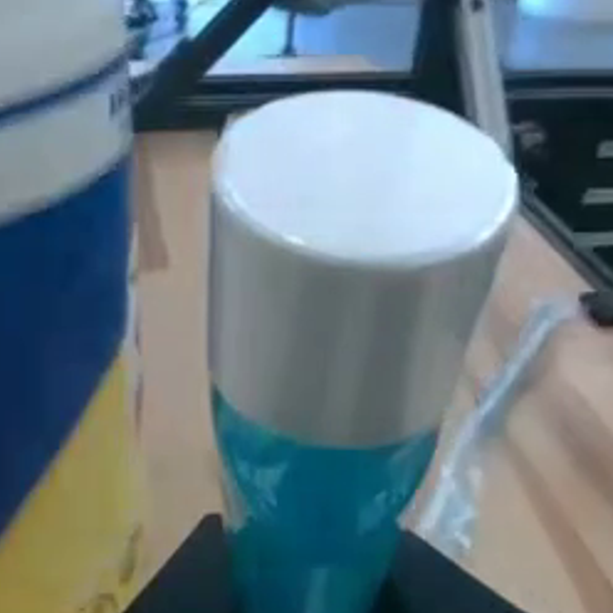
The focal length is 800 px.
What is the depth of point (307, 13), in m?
2.693
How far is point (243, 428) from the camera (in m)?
0.065
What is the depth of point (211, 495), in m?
0.311
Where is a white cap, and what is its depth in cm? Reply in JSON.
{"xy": [347, 406], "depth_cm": 5.9}
